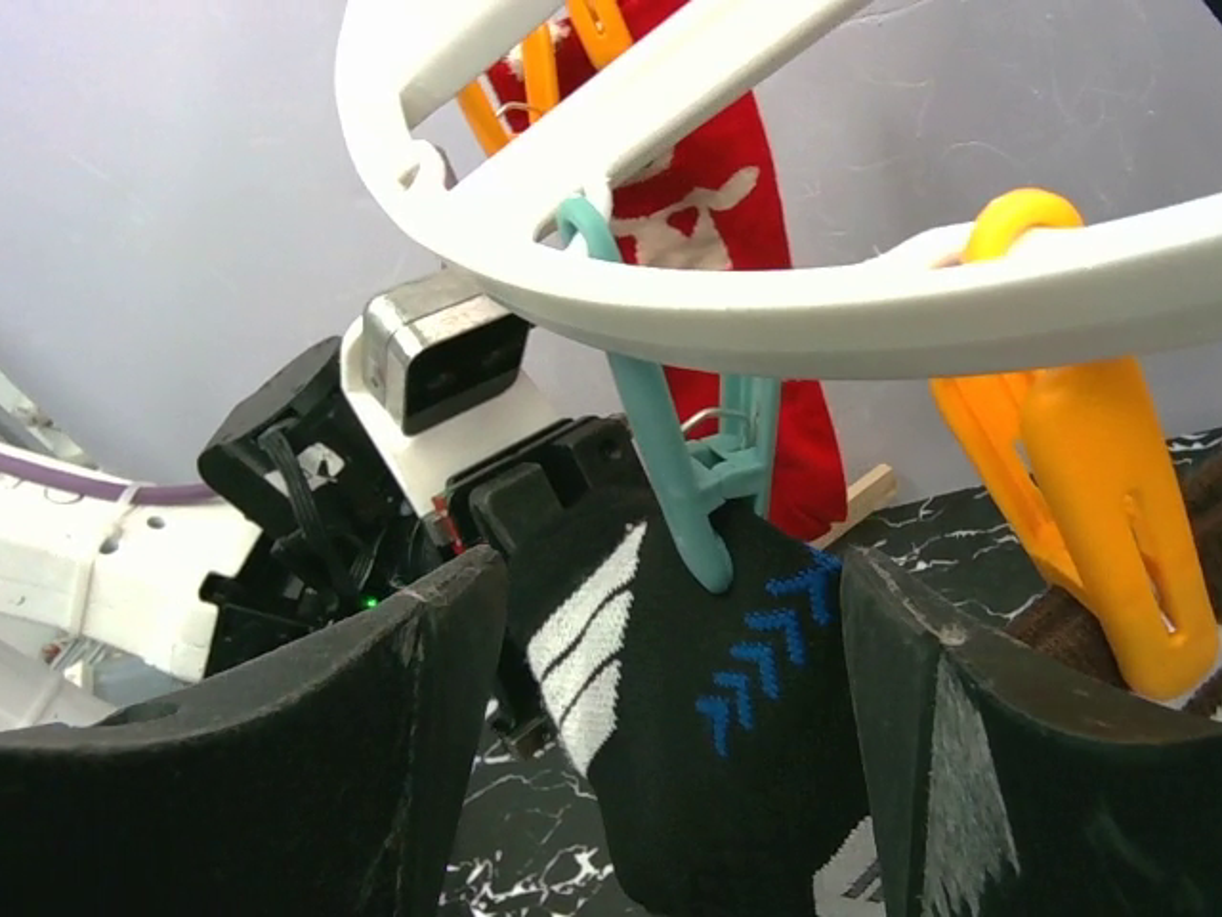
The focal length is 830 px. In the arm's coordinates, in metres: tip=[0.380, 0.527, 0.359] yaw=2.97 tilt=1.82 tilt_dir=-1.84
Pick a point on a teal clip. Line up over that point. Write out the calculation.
Teal clip: at (713, 469)
Spot straight below the gripper: (728, 681)
Gap right in the picture ≈ 0.011 m
Gap up in the picture ≈ 0.017 m
Picture right, in the arm's axes = (cos(yaw), sin(yaw)) = (cos(2.97), sin(2.97)) = (-0.985, 0.171)
Picture up, in the arm's axes = (-sin(yaw), cos(yaw)) = (-0.171, -0.985)
Move = gap right * picture right + gap up * picture up = 0.011 * (-0.985, 0.171) + 0.017 * (-0.171, -0.985) = (-0.014, -0.015) m
Target = tip + move = (0.380, 0.527) + (-0.014, -0.015) = (0.366, 0.512) m
Distance to move = sqrt((-0.014)^2 + (-0.015)^2) = 0.021 m
Lined up before the move (within 0.02 m)? 0.021 >= 0.02, so no
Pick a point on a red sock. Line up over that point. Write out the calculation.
Red sock: at (695, 220)
Spot straight below the gripper: (728, 681)
Gap right in the picture ≈ 0.007 m (measured parallel to the ground, though from here the point appears left of the landing spot)
Gap up in the picture ≈ 0.178 m
Picture right, in the arm's axes = (cos(yaw), sin(yaw)) = (cos(2.97), sin(2.97)) = (-0.985, 0.171)
Picture up, in the arm's axes = (-sin(yaw), cos(yaw)) = (-0.171, -0.985)
Move = gap right * picture right + gap up * picture up = 0.007 * (-0.985, 0.171) + 0.178 * (-0.171, -0.985) = (-0.037, -0.174) m
Target = tip + move = (0.380, 0.527) + (-0.037, -0.174) = (0.343, 0.353) m
Distance to move = sqrt((-0.037)^2 + (-0.174)^2) = 0.178 m
Lined up before the move (within 0.02 m)? 0.178 >= 0.02, so no
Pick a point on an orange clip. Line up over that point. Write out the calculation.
Orange clip: at (1095, 516)
Spot straight below the gripper: (728, 681)
Gap right in the picture ≈ 0.068 m
Gap up in the picture ≈ -0.021 m (measured parallel to the ground, though from here the point appears above the landing spot)
Picture right, in the arm's axes = (cos(yaw), sin(yaw)) = (cos(2.97), sin(2.97)) = (-0.985, 0.171)
Picture up, in the arm's axes = (-sin(yaw), cos(yaw)) = (-0.171, -0.985)
Move = gap right * picture right + gap up * picture up = 0.068 * (-0.985, 0.171) + (-0.021) * (-0.171, -0.985) = (-0.063, 0.032) m
Target = tip + move = (0.380, 0.527) + (-0.063, 0.032) = (0.317, 0.559) m
Distance to move = sqrt((-0.063)^2 + 0.032^2) = 0.071 m
Lined up before the move (within 0.02 m)? 0.071 >= 0.02, so no
